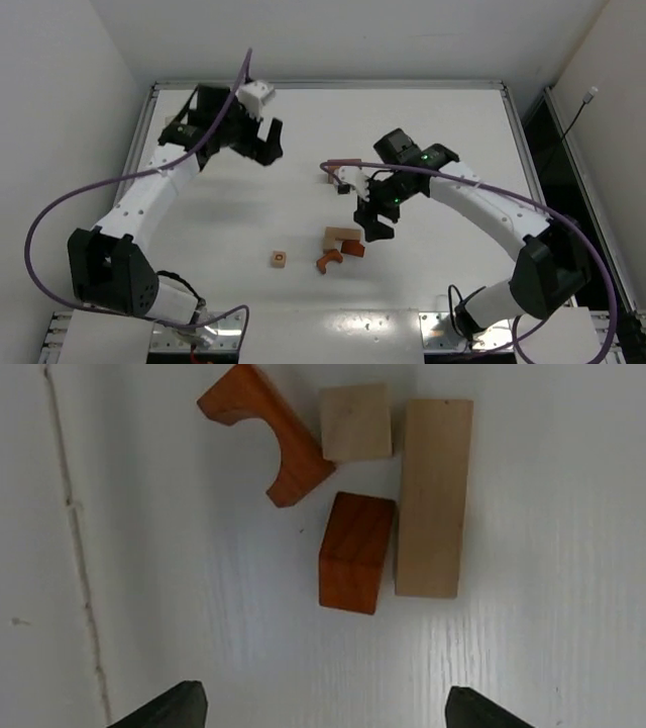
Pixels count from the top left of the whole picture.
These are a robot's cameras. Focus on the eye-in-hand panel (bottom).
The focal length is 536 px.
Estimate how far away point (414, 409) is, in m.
0.23
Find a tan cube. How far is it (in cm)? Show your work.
Position in the image: (356, 421)
Endpoints: (354, 387), (357, 461)
Span in pixels = sqrt((357 - 354)**2 + (461 - 387)**2) = 74 px
True span ~ 3.0 cm
Depth = focal length * true span / span in pixels = 536 * 3.0 / 74 = 21.7 cm
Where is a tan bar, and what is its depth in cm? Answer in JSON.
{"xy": [434, 494], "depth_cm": 24.3}
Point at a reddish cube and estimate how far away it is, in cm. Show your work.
Position in the image: (357, 550)
Endpoints: (341, 609), (365, 496)
Span in pixels = sqrt((365 - 341)**2 + (609 - 496)**2) = 116 px
True span ~ 5.7 cm
Depth = focal length * true span / span in pixels = 536 * 5.7 / 116 = 26.3 cm
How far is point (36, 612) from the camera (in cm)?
29.5
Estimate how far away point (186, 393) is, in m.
0.26
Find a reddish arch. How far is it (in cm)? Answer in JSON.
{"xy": [293, 440], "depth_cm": 23.3}
